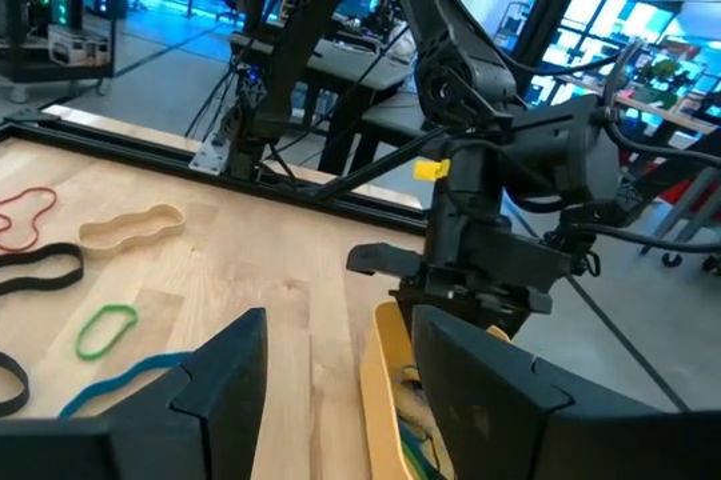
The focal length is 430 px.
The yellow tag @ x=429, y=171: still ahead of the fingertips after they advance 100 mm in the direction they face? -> yes
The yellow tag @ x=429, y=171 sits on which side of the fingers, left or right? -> right
